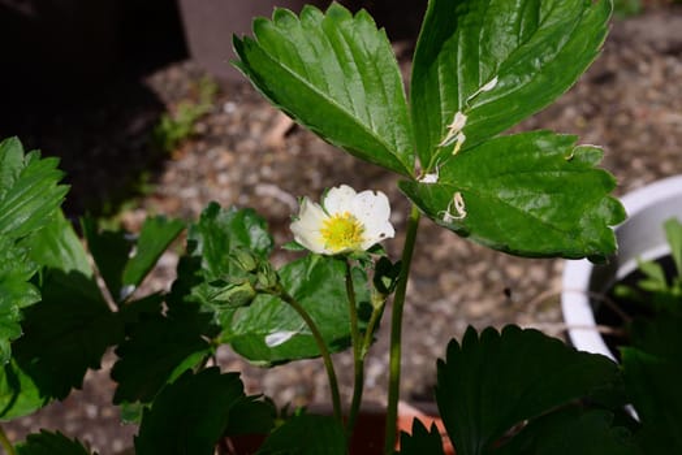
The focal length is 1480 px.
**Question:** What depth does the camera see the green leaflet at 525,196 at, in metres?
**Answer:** 0.402 metres.

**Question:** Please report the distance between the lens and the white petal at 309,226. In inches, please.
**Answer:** Estimated at 16.4 inches.

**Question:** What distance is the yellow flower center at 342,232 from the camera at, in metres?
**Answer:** The camera is 0.411 metres from the yellow flower center at 342,232.

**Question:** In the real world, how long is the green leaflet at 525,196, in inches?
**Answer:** I'd guess 2.4 inches.

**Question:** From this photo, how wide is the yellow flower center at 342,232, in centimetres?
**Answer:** The yellow flower center at 342,232: about 1.2 centimetres.

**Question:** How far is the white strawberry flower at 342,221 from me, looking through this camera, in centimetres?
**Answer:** Roughly 41.6 centimetres from the viewpoint.

